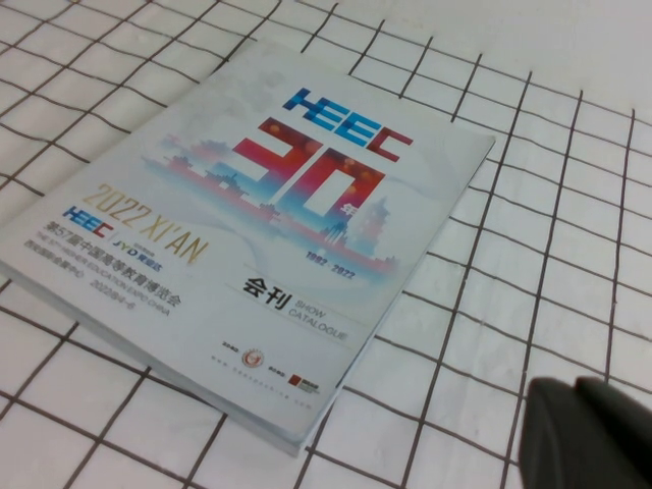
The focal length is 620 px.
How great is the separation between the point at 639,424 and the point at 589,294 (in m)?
0.339

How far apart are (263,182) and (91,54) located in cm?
19.2

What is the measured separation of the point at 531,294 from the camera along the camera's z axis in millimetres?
402

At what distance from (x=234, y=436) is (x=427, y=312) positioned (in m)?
0.139

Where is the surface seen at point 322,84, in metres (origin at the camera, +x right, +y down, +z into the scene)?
(-0.001, -0.139, 0.494)

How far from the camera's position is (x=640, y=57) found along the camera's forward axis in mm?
529

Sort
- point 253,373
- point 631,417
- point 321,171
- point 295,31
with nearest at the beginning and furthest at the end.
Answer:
point 631,417 → point 253,373 → point 321,171 → point 295,31

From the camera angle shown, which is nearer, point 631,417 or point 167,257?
point 631,417

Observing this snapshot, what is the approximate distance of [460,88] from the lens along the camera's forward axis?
53.3 centimetres

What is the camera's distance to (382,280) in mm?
378

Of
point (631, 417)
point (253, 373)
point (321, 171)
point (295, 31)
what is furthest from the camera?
point (295, 31)

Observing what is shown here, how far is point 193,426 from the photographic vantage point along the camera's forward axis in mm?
313

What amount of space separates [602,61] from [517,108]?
3.59 inches

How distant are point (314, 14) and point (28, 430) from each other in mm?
433

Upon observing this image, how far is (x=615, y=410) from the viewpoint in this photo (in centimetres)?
10.0

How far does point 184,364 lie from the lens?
32.2 centimetres

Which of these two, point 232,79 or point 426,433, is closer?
point 426,433

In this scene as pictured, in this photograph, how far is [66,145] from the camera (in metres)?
0.421

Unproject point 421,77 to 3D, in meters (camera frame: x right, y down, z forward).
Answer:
(0.084, -0.155, 0.533)

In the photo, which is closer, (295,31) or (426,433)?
(426,433)

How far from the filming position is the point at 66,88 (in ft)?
1.500

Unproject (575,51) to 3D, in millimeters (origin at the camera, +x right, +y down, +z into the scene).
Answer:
(220, -181, 546)

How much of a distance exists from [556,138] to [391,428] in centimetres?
30.5
